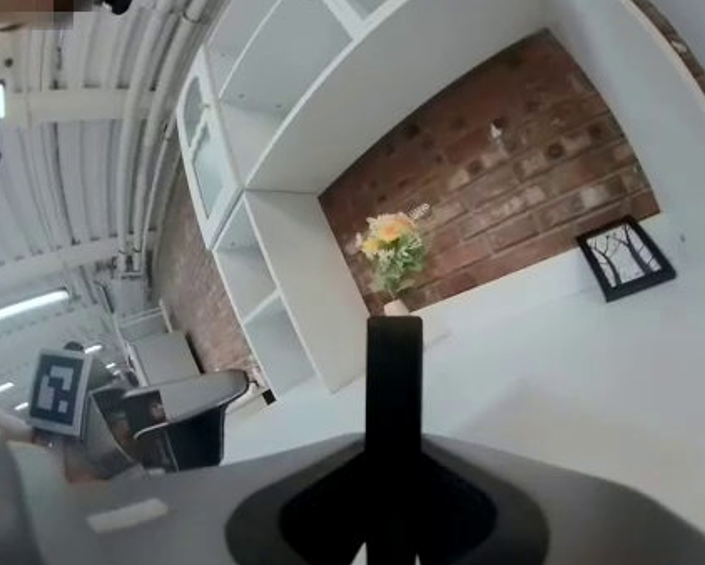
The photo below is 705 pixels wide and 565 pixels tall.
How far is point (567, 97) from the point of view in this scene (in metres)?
0.34

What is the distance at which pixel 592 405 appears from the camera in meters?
0.12

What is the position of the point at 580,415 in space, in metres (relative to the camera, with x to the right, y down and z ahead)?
(0.166, 0.097, 0.125)

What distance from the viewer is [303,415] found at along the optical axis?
0.46 m

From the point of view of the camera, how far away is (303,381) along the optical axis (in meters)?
0.75

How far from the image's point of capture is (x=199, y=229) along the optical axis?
5.151 feet

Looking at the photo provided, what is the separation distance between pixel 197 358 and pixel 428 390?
2769 millimetres

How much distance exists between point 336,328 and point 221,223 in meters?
0.41

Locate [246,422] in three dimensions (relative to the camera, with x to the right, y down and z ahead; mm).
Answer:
(-293, 363, 603)

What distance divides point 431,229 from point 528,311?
12.15 inches

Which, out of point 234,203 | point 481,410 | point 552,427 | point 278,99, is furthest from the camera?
point 278,99

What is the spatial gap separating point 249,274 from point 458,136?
69.3 cm

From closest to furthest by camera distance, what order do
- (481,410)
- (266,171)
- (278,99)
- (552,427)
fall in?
1. (552,427)
2. (481,410)
3. (266,171)
4. (278,99)

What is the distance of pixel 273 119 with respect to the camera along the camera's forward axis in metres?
0.71

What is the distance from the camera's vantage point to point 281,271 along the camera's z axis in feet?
1.79

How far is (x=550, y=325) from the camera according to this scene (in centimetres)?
29.8

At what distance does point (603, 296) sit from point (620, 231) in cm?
11.9

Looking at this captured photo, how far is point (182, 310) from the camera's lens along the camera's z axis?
230.3cm

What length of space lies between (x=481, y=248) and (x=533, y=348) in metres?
0.32

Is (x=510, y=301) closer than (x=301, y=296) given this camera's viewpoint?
Yes

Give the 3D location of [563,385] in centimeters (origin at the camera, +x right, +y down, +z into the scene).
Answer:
(18.9, 9.2, 16.8)

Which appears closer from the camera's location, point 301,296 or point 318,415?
point 318,415

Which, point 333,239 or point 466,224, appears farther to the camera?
point 333,239
